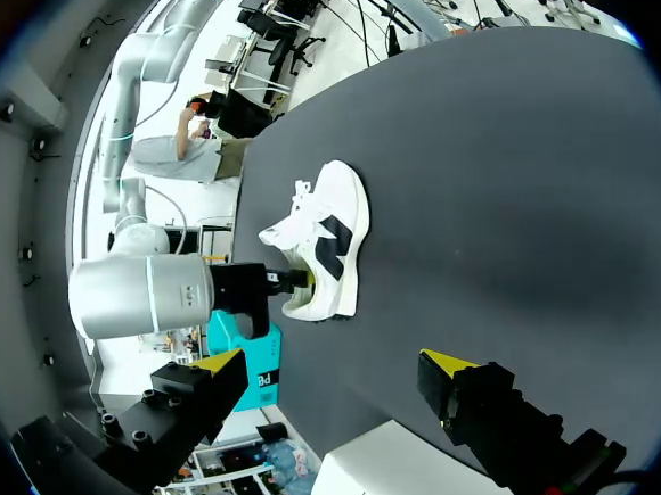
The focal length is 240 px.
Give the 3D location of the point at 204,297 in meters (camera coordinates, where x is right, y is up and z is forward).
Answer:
(-0.148, -0.057, 0.250)

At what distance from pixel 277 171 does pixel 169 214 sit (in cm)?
266.3

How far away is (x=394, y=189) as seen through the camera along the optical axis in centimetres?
36.9

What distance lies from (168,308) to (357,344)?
31.9 cm

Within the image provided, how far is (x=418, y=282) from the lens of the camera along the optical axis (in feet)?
1.062

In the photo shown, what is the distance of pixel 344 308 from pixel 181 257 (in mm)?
282

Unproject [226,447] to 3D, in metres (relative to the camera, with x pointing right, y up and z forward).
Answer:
(-1.289, -2.401, 1.947)

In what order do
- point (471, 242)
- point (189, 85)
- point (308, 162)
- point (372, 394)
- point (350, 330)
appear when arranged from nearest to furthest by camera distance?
point (471, 242) < point (372, 394) < point (350, 330) < point (308, 162) < point (189, 85)

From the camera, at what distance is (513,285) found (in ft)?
0.706

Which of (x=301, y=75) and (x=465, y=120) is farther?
(x=301, y=75)

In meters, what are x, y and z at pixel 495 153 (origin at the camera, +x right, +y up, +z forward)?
(0.208, 0.125, 0.237)

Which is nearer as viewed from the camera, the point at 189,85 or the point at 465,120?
the point at 465,120

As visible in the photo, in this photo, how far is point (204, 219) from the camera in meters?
2.914

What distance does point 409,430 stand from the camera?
0.289 meters

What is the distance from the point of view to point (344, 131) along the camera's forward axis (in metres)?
0.480

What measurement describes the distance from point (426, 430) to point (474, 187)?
36.0 cm

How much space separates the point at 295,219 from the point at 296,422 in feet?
1.911

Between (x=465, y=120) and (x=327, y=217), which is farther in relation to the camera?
(x=327, y=217)

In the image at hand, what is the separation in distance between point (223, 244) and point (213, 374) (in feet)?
11.228

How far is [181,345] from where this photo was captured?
2.941 meters

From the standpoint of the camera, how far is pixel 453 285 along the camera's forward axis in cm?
28.1

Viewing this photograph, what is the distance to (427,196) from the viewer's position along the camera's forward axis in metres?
0.320

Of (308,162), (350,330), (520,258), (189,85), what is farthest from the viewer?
(189,85)
